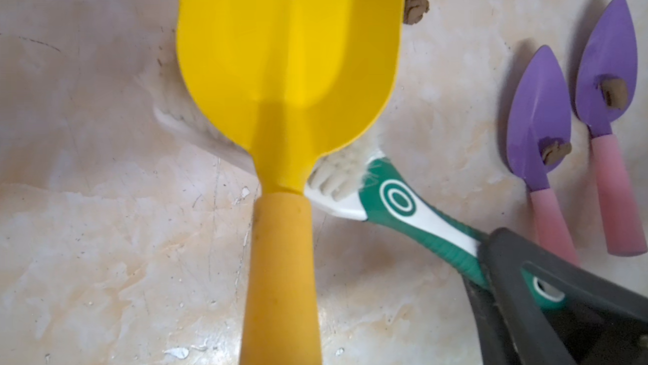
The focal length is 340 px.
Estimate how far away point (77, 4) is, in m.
0.218
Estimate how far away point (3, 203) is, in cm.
21.6
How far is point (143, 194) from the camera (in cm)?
23.4
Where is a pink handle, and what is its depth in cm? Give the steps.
Location: (617, 198)
Edges: (603, 136), (629, 255)
Apparent size = √((629 - 603)² + (255 - 136)²) = 122 px
Real size ≈ 10.2 cm
Depth = focal length · real size / apparent size = 340 · 10.2 / 122 = 28.4 cm
